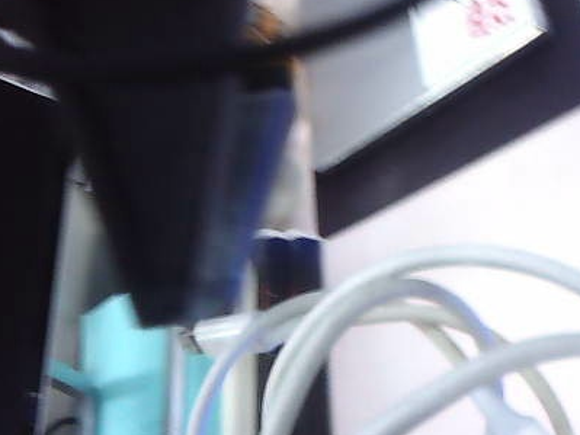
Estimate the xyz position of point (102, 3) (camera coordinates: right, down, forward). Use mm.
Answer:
(-36, -42, 131)

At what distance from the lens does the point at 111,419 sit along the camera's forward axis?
55.8 cm

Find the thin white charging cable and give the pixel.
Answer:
[441,393]

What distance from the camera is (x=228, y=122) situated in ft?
0.434

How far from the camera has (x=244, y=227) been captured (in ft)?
0.488

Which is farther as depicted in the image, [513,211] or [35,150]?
[35,150]

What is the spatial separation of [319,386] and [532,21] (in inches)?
12.18

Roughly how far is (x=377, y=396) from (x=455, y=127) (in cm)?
20.9

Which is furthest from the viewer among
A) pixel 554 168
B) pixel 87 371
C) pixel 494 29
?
pixel 87 371

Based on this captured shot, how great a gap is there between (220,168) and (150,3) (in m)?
0.034

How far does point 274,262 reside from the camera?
55.1 centimetres

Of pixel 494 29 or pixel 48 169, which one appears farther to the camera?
pixel 48 169

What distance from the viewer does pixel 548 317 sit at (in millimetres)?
396

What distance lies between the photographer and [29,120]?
0.563m

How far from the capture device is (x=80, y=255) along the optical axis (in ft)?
2.435

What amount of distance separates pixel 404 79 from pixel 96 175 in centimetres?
42.7

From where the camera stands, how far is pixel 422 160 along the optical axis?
510 millimetres

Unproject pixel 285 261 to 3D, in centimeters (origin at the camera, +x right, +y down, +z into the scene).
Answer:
(-0.4, 3.7, 55.4)
